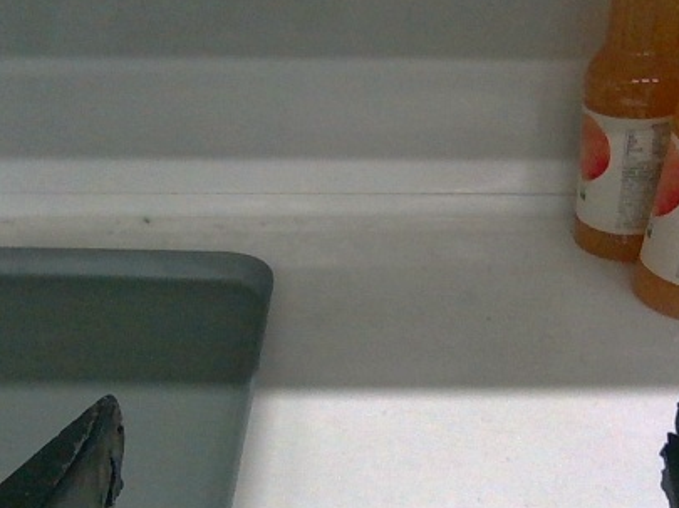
Give me the range from the camera to point (x=587, y=238).
Answer:
about 46.9 centimetres
Which one is closer up, point (x=0, y=257) or point (x=520, y=404)?
Answer:
point (x=520, y=404)
How far do you reckon point (x=354, y=212) is from point (x=520, y=404)?
Answer:
about 22.7 centimetres
depth from camera for point (x=428, y=19)
Answer:
about 45.8 centimetres
I'd like to know the distance between point (x=0, y=257) and point (x=587, y=238).
Answer:
about 39.7 centimetres
How far from the camera would you say point (x=532, y=490) is?
Answer:
about 28.9 centimetres
Depth of point (x=354, y=212) from the viewer?
Answer:
about 52.1 centimetres
What depth does the camera see point (x=654, y=364) at?
Answer:
about 37.0 centimetres
